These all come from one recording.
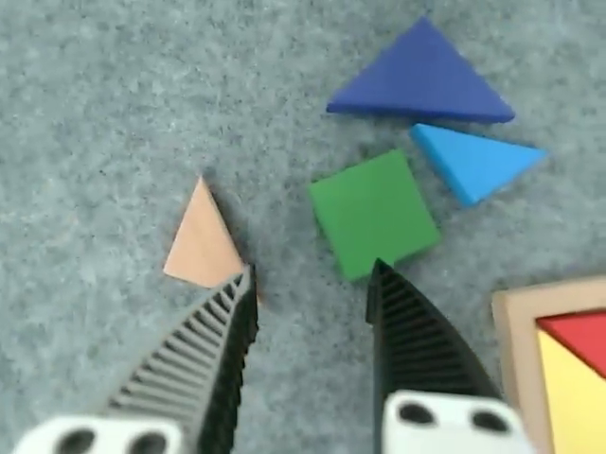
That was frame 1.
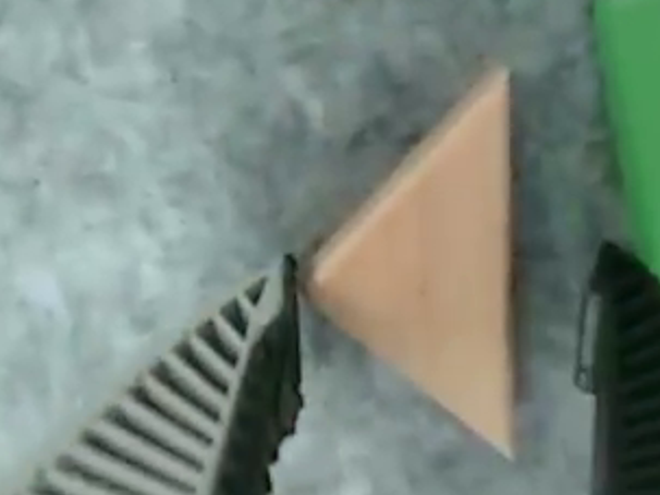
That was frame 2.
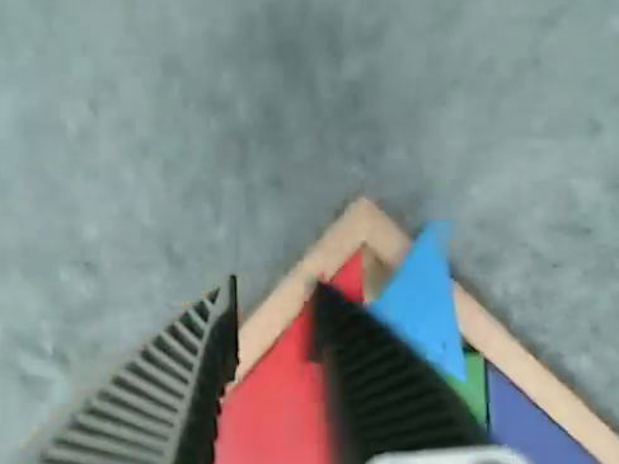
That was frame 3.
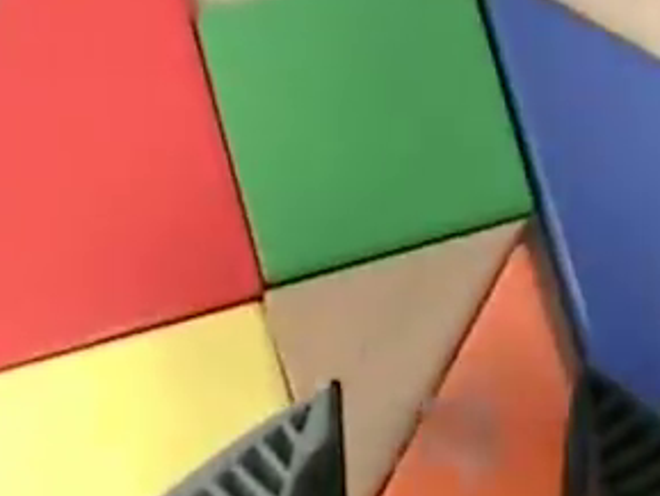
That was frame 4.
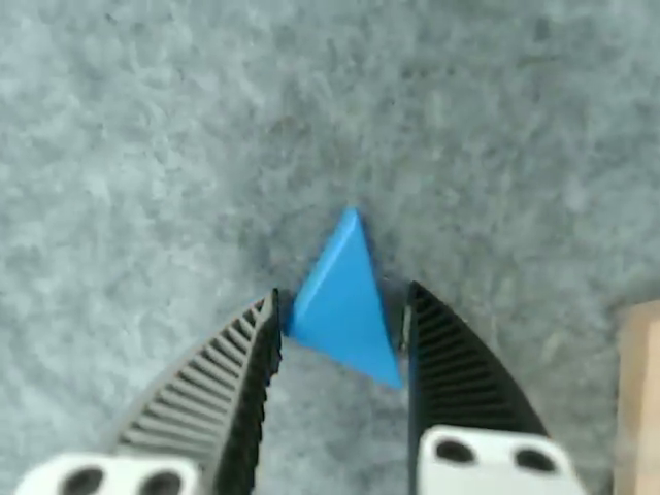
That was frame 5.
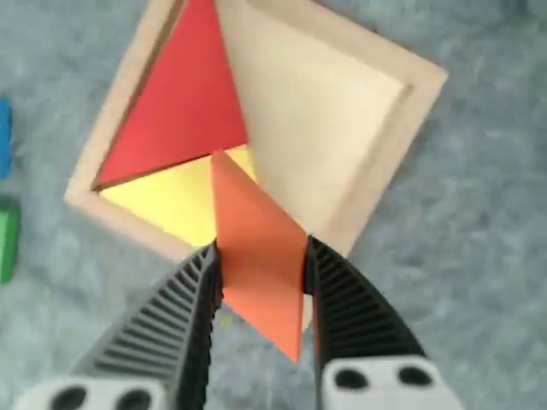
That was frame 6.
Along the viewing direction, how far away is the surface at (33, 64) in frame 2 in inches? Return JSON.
{"estimate_in": 4.6}

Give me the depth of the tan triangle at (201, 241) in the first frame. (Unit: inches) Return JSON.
{"estimate_in": 5.5}

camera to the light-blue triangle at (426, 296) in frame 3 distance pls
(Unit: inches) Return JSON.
{"estimate_in": 6.6}

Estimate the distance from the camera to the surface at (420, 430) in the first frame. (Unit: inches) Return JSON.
{"estimate_in": 2.8}

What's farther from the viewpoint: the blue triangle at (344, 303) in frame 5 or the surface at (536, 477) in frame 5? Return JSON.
{"estimate": "blue triangle at (344, 303) in frame 5"}

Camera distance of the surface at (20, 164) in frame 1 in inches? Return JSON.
{"estimate_in": 5.8}

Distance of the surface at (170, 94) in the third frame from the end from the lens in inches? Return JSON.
{"estimate_in": 5.4}

